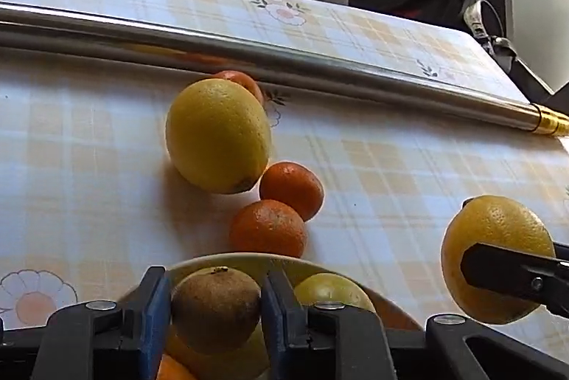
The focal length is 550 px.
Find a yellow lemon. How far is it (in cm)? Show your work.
Location: (216, 126)
Opposite edges: (217, 78), (217, 193)
Size in the image = 193 - 78 = 115 px
Real size ≈ 5.9 cm
Depth = focal length × real size / size in the image = 550 × 5.9 / 115 = 28.2 cm
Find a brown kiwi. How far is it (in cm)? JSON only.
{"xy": [216, 302], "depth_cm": 13.7}
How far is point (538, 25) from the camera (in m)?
1.203
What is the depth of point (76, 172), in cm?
27.9
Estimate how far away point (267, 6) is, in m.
0.500
